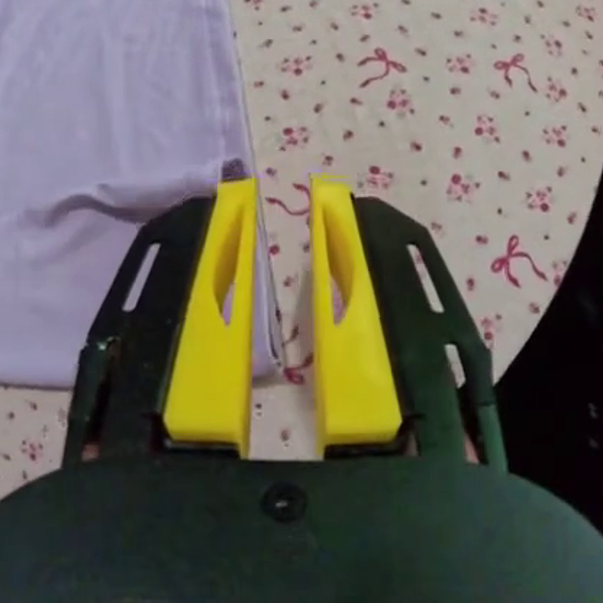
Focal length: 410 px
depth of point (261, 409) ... 271 millimetres
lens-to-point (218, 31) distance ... 285 millimetres
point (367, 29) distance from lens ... 272 millimetres
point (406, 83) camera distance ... 268 millimetres
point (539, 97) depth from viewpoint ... 256 millimetres
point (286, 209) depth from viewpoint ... 274 millimetres
